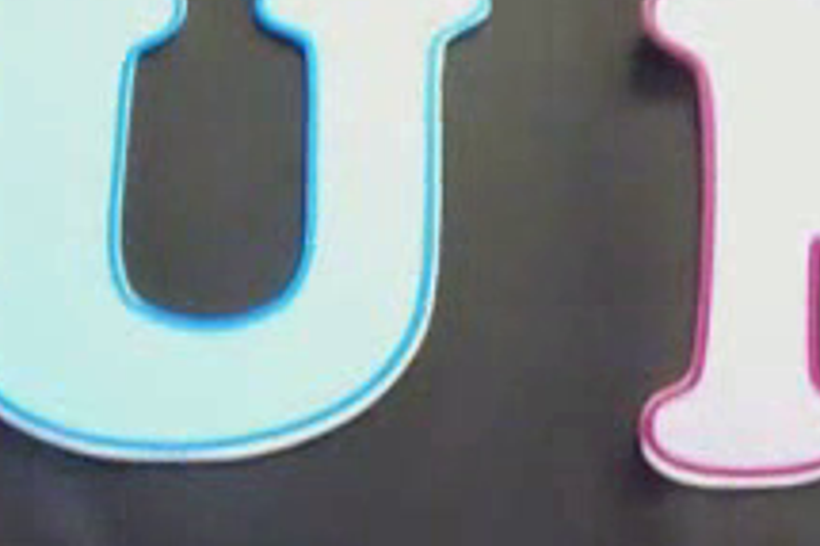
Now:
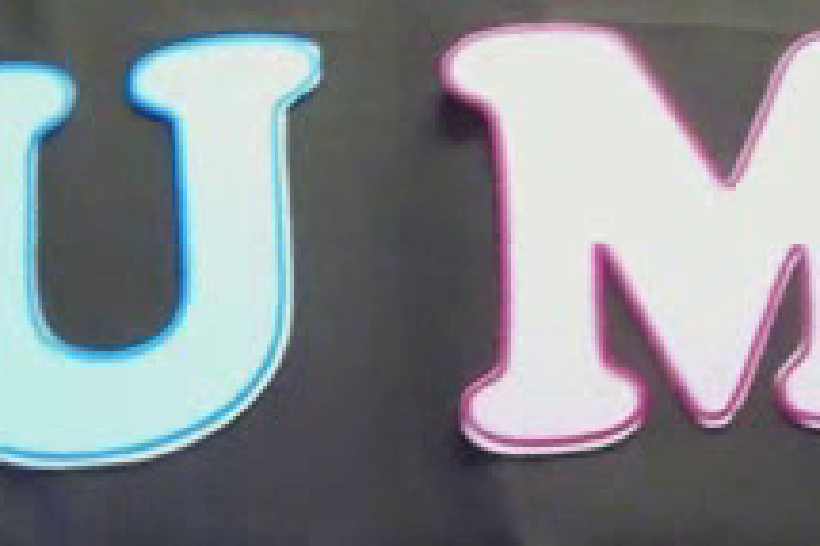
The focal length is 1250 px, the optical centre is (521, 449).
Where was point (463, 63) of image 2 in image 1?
[665, 6]
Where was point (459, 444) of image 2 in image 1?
[635, 469]
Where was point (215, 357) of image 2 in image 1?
[336, 336]
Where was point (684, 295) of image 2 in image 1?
out of view
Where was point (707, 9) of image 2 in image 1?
out of view
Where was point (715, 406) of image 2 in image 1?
out of view
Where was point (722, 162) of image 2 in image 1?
out of view
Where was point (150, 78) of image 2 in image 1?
out of view
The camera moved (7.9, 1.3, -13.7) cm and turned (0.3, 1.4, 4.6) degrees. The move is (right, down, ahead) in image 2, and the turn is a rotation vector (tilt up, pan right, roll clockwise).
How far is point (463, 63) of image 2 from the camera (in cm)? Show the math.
Same point in image 1: (665, 6)
Lens distortion: too large to triangulate
Depth: about 78.5 cm
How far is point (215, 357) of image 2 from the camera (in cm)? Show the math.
Same point in image 1: (336, 336)
Lens distortion: too large to triangulate
Depth: about 77.2 cm
